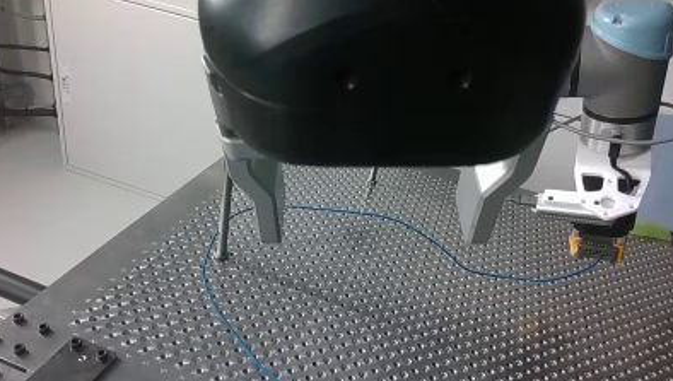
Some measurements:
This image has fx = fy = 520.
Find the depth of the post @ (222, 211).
~0.626 metres.
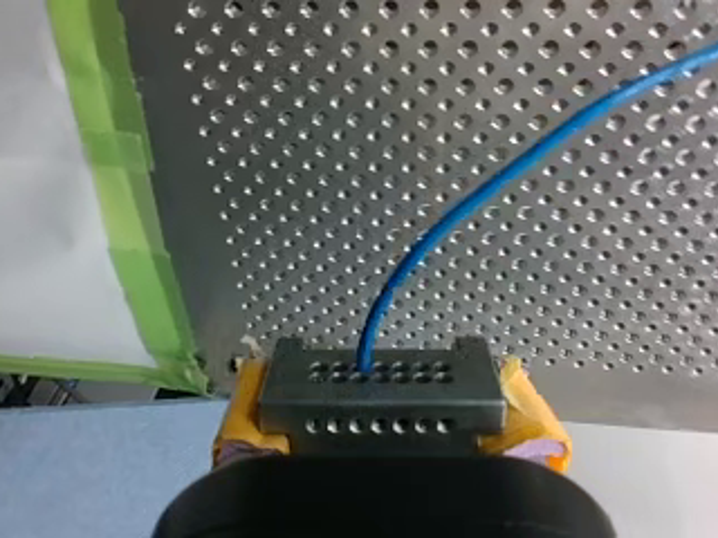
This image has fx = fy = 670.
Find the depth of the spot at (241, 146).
~0.406 metres.
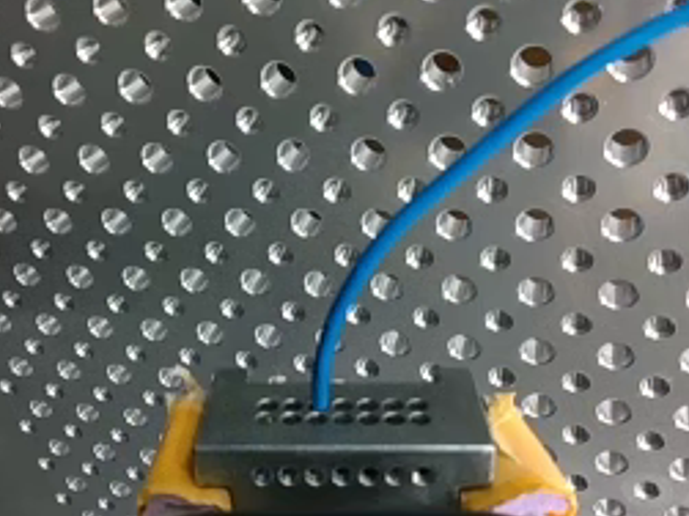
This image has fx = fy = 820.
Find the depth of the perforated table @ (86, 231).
~0.249 metres.
